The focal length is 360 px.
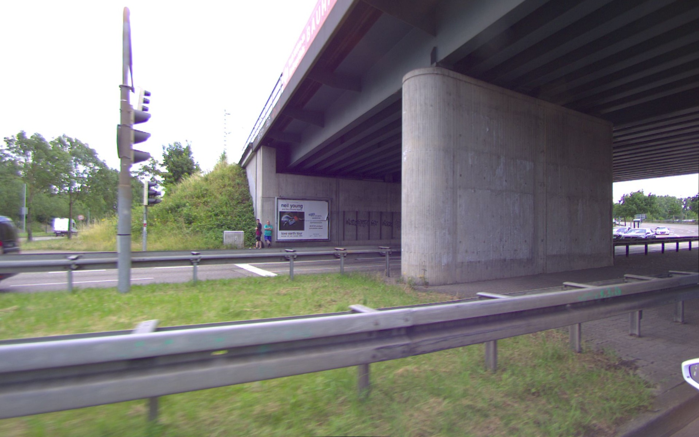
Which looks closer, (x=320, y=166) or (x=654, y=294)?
(x=654, y=294)

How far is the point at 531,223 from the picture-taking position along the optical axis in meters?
9.87

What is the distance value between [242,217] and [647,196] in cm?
7877

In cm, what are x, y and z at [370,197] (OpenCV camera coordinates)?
(137, -169, 2652)

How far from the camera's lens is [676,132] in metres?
15.3

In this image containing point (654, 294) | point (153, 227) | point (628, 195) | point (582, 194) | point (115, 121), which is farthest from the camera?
point (628, 195)

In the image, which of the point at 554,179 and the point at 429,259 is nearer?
the point at 429,259

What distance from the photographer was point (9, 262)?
5.74 meters

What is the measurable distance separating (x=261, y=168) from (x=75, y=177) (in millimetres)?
23348

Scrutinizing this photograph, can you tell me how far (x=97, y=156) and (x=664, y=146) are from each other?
4500 centimetres

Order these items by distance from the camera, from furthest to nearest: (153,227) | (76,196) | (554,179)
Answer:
(76,196) > (153,227) > (554,179)

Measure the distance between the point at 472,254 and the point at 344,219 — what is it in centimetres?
1711

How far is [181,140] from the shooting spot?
48.2 meters

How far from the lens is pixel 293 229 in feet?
76.0

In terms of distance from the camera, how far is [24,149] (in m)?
25.7

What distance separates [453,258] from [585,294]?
5.06 metres

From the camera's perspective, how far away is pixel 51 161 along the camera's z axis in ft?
92.9

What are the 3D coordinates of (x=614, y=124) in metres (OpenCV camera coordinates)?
(10.18, -3.61, 13.92)

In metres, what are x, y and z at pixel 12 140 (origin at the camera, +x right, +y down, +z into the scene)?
(-24.47, -5.60, 25.80)

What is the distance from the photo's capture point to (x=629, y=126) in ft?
46.3

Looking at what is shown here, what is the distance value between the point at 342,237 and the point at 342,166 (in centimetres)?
489

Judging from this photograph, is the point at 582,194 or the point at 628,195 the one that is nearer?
the point at 582,194

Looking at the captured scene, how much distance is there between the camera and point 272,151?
74.0 ft
